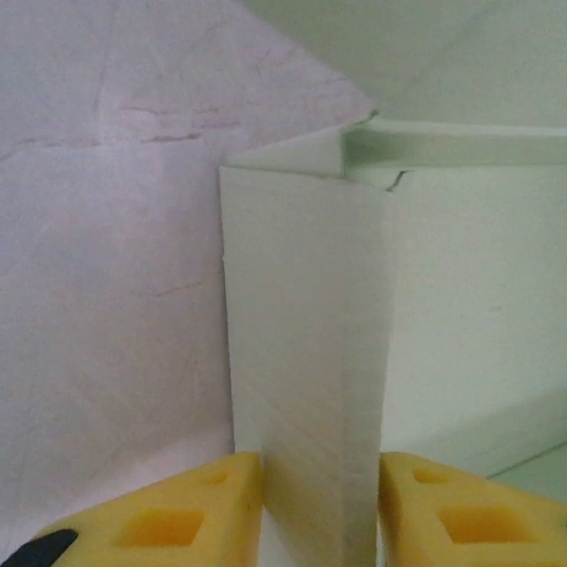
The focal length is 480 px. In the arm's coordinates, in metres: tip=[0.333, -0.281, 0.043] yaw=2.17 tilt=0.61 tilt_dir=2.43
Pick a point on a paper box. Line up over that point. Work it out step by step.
Paper box: at (458, 287)
Going straight down, the gripper lands at: (320, 477)
Offset right in the image ≈ 0.057 m
Offset up in the image ≈ 0.024 m
Image right, in the arm's axes = (cos(yaw), sin(yaw)) = (cos(2.17), sin(2.17)) = (-0.564, 0.826)
Image up, in the arm's axes = (-sin(yaw), cos(yaw)) = (-0.826, -0.564)
Move = offset right × image right + offset up × image up = 0.057 × (-0.564, 0.826) + 0.024 × (-0.826, -0.564) = (-0.052, 0.034) m
New position = tip + move = (0.333, -0.281) + (-0.052, 0.034) = (0.281, -0.247) m
Distance to move = √((-0.052)² + 0.034²) = 0.062 m
Lined up to begin with (within 0.02 m)? 0.062 ≥ 0.02, so no
